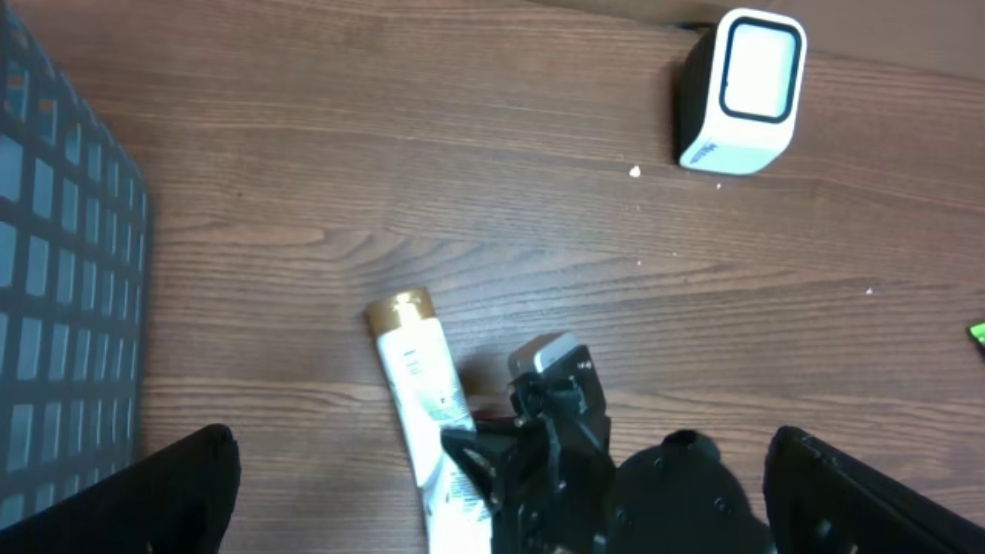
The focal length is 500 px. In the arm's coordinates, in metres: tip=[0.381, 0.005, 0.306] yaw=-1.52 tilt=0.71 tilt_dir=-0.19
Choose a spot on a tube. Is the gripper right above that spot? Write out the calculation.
Tube: pixel (416, 356)
Spot straight below the gripper: (414, 411)
Gap right in the image ≈ -0.001 m
Gap up in the image ≈ 0.039 m
Image right, in the arm's axes = (cos(yaw), sin(yaw)) = (cos(-1.52), sin(-1.52)) = (0.051, -0.999)
Image up, in the arm's axes = (-sin(yaw), cos(yaw)) = (0.999, 0.051)
Move = gap right * image right + gap up * image up = -0.001 * (0.051, -0.999) + 0.039 * (0.999, 0.051) = (0.039, 0.003) m
New position = tip + move = (0.381, 0.005) + (0.039, 0.003) = (0.420, 0.008) m
Length of the move = sqrt(0.039^2 + 0.003^2) = 0.039 m
Lined up (within 0.02 m)? 0.039 >= 0.02, so no
